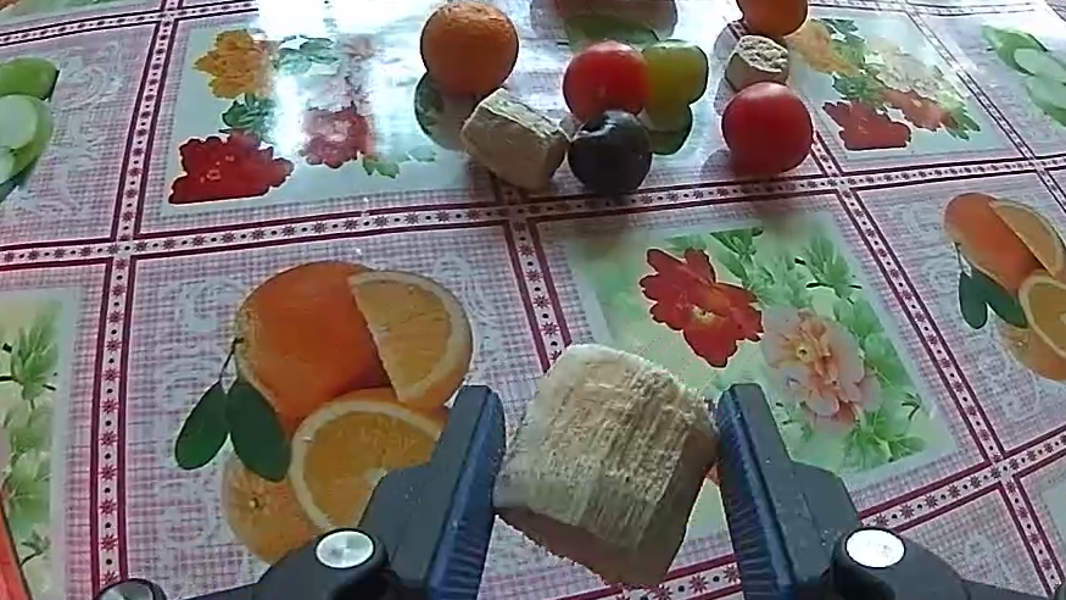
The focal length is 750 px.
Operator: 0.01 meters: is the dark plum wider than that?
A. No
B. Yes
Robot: B
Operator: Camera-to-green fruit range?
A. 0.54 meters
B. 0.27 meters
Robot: B
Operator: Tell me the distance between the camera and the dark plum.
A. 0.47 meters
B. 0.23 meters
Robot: B
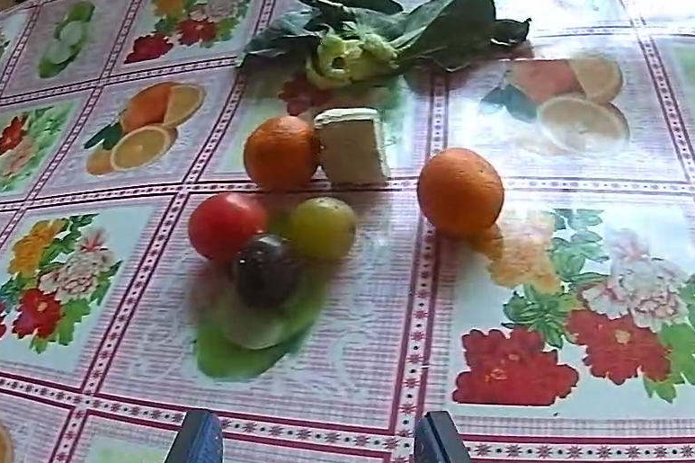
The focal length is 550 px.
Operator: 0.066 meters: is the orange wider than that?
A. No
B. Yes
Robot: A
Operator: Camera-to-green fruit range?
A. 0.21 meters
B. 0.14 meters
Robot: A
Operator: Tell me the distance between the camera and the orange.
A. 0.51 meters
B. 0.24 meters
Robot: B
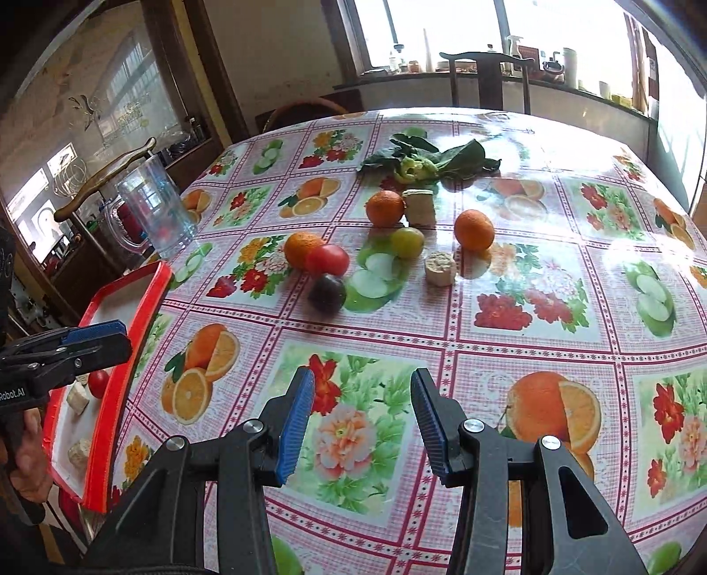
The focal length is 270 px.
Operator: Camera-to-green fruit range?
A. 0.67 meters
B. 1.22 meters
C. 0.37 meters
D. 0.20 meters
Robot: D
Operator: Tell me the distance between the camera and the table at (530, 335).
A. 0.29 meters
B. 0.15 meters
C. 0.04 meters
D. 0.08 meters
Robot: B
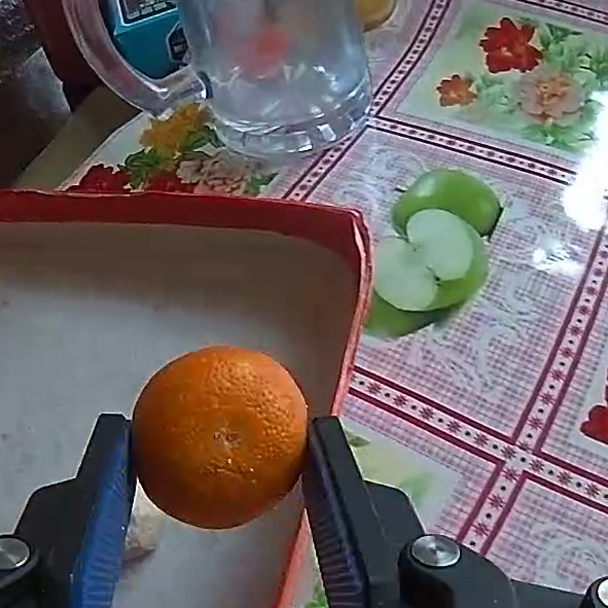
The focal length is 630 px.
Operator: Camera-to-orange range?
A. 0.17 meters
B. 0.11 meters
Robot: B
